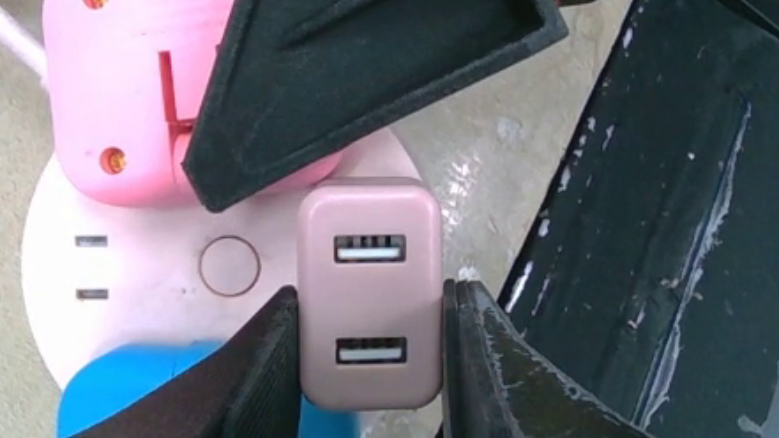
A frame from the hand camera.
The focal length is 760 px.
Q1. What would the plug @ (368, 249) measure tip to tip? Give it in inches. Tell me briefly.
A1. About 1.6 inches.

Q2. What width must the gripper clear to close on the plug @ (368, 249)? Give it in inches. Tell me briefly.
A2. Maybe 1.0 inches.

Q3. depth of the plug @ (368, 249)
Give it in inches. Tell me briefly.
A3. Close to 5.2 inches.

